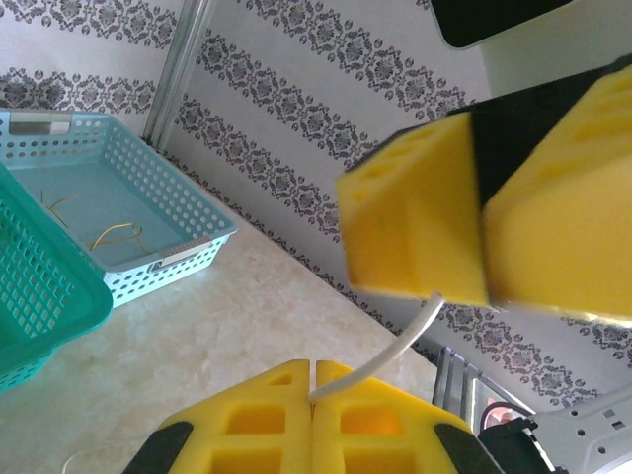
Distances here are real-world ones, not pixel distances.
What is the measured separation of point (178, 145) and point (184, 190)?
0.32 meters

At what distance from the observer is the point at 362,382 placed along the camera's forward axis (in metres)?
0.08

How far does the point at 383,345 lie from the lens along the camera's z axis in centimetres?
63.1

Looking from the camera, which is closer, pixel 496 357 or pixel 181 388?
pixel 181 388

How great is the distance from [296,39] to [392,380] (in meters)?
0.58

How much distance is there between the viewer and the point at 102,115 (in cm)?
58.6

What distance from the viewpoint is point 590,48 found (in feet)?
0.37

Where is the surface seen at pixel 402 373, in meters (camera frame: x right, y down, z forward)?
(0.143, 0.206, 0.598)

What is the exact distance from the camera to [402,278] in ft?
0.28

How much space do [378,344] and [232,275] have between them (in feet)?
0.85

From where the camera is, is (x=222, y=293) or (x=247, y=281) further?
(x=247, y=281)

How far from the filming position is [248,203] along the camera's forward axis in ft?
2.64

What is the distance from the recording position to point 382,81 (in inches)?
24.89

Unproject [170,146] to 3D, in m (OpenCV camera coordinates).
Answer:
(-0.301, -0.203, 0.839)

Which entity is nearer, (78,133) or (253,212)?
(78,133)

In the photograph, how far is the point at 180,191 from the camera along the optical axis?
1.857 ft

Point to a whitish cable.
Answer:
(400, 341)

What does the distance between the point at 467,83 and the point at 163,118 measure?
1.914 feet
